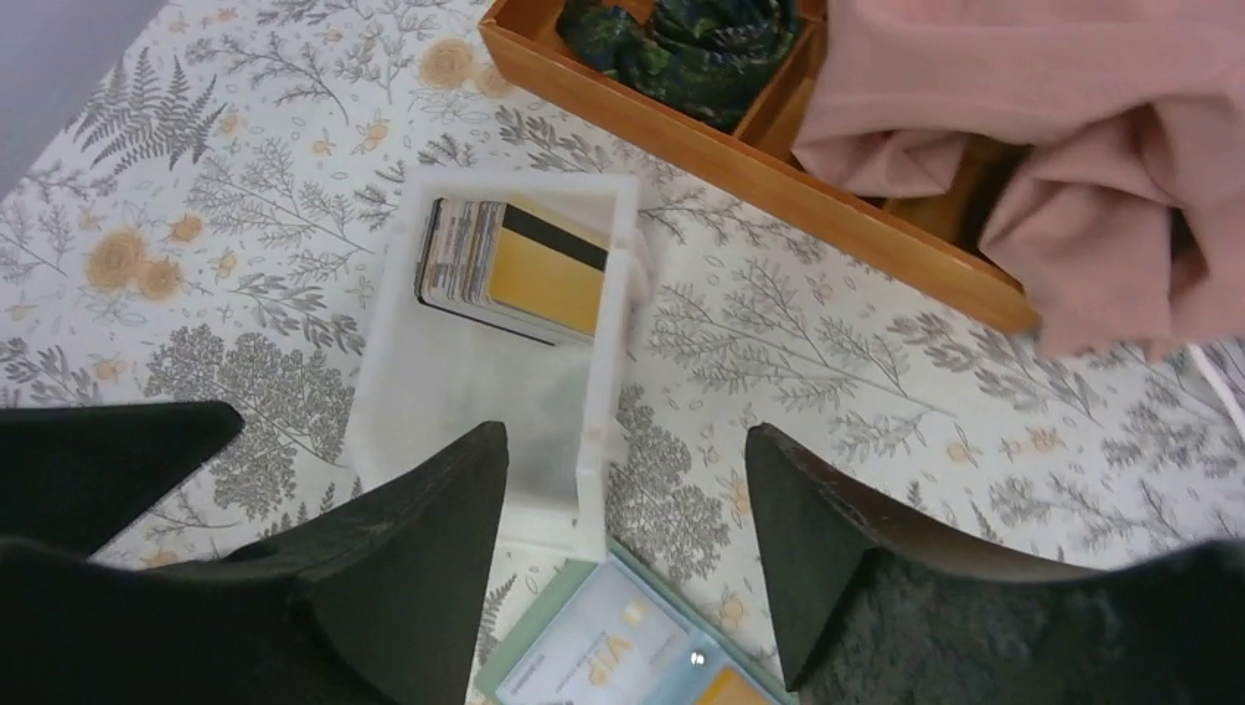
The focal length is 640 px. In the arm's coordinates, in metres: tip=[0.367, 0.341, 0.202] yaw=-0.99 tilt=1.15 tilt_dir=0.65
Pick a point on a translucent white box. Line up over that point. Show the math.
Translucent white box: at (451, 375)
Where the gripper would land: (686, 490)
Gap right in the image ≈ -0.134 m
Gap up in the image ≈ 0.067 m
Image right, in the arm's axes = (cos(yaw), sin(yaw)) = (cos(-0.99), sin(-0.99)) = (0.549, -0.836)
Image up, in the arm's axes = (-sin(yaw), cos(yaw)) = (0.836, 0.549)
Move = gap right * image right + gap up * image up = -0.134 * (0.549, -0.836) + 0.067 * (0.836, 0.549) = (-0.018, 0.149) m
Target = tip + move = (0.367, 0.341) + (-0.018, 0.149) = (0.349, 0.490) m
Distance to move = sqrt((-0.018)^2 + 0.149^2) = 0.150 m
Lined up before the move (within 0.02 m)? 0.150 >= 0.02, so no
